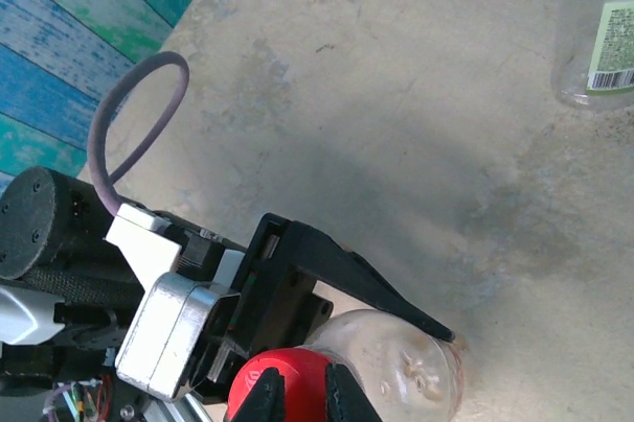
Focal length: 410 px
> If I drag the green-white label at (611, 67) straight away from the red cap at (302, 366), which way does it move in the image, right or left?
Right
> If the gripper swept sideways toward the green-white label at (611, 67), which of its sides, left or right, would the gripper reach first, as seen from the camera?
Left
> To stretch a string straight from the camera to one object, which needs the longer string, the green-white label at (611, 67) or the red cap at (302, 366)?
The green-white label
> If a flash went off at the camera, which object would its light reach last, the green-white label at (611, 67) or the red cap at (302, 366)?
The green-white label
